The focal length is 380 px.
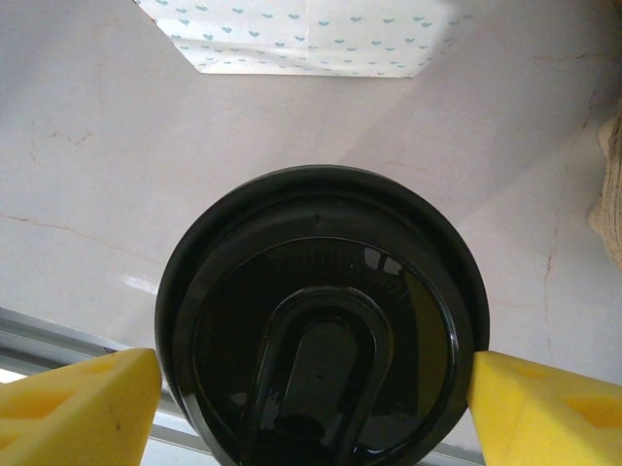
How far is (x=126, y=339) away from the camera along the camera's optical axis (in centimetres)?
21.7

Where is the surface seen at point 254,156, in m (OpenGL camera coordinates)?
(-0.029, 0.040, -0.202)

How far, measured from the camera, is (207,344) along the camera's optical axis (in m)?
0.092

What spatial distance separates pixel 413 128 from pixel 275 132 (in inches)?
2.83

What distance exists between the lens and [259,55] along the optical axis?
163 millimetres

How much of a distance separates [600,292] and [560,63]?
0.125 m

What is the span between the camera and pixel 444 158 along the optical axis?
0.657ft

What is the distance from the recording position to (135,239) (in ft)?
0.687

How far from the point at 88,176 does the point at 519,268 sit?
0.239 metres

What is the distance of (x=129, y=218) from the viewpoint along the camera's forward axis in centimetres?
20.8

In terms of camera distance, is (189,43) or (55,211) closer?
(189,43)

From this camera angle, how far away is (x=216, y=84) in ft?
0.648

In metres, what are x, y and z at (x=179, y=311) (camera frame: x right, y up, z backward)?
(-0.031, -0.018, -0.090)

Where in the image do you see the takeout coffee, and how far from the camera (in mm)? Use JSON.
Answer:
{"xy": [316, 310], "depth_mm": 88}

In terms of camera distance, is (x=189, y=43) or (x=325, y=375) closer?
(x=325, y=375)

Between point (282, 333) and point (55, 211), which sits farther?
point (55, 211)

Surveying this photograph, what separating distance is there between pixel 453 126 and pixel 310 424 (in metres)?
0.165

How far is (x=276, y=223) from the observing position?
0.281ft
